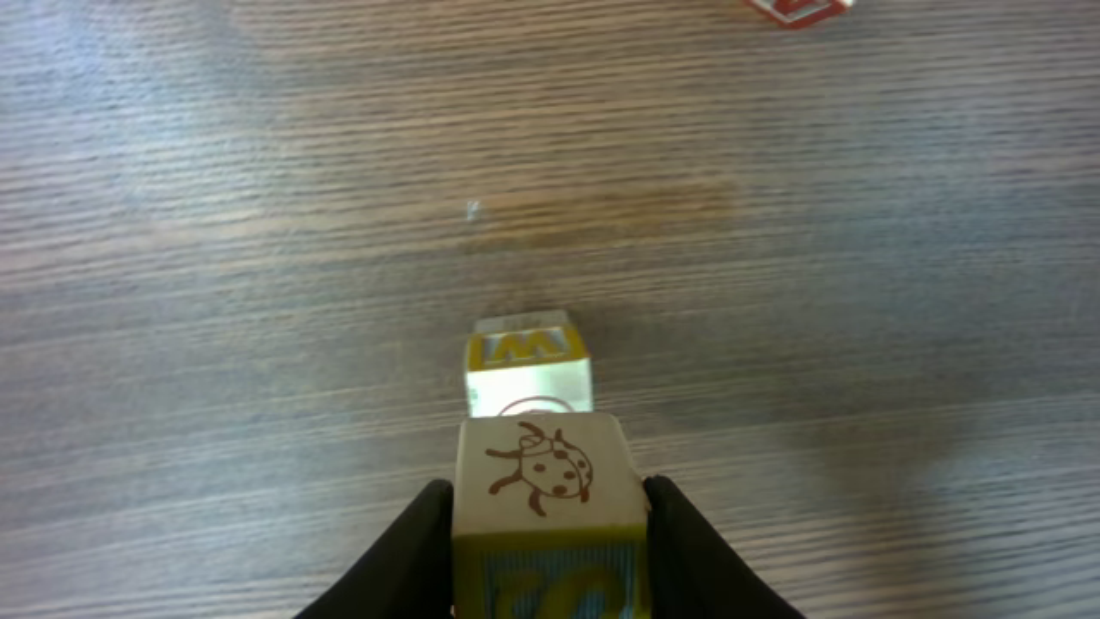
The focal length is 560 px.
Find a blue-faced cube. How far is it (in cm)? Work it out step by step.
Location: (552, 506)
Edges: (452, 515), (647, 515)
Apparent size = 647 - 452 = 195 px
Real size ≈ 2.8 cm
Distance = focal length × real size / apparent size = 560 × 2.8 / 195 = 8.0 cm
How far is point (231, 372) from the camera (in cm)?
18.9
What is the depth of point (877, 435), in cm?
21.9
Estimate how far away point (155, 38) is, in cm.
16.1
